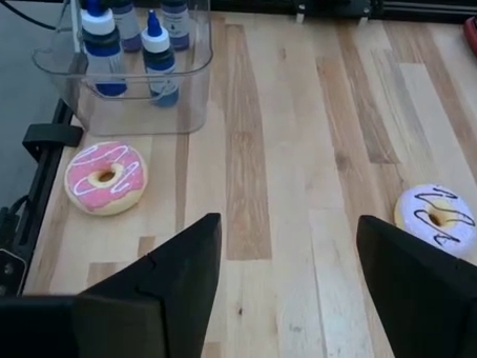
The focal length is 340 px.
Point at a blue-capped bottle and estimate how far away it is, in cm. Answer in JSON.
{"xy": [101, 36], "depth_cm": 34.1}
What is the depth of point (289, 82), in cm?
48.2
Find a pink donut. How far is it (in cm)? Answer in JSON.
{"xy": [105, 174], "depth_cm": 36.3}
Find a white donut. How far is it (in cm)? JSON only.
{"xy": [432, 212], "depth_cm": 36.4}
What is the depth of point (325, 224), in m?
0.373
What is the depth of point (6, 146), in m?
1.349
